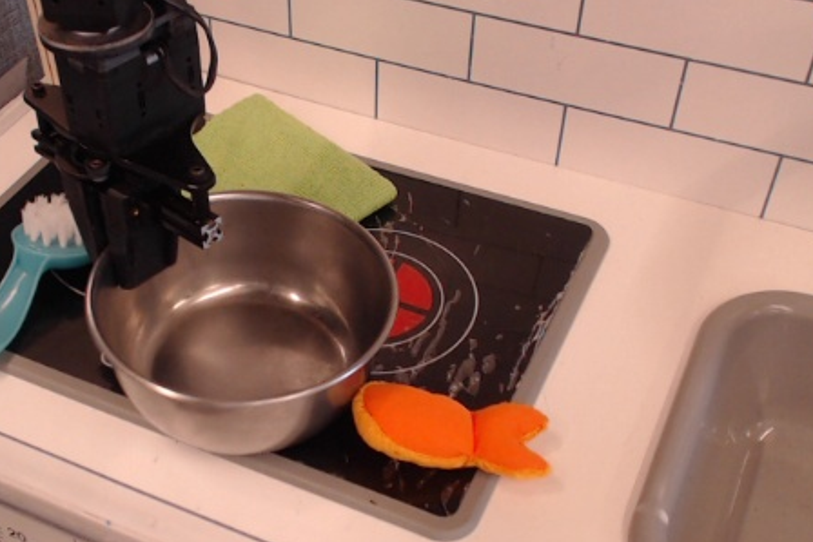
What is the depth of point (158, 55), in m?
0.398
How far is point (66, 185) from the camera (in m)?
0.434
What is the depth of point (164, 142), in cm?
40.8
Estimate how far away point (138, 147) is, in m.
0.405
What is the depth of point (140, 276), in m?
0.438
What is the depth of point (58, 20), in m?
0.377
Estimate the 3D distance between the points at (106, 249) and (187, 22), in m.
0.103
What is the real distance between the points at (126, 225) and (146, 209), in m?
0.010
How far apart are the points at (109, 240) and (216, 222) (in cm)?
6.7
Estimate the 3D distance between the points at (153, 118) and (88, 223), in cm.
5.6
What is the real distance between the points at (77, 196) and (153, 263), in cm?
4.0
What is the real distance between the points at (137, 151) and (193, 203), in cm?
2.9
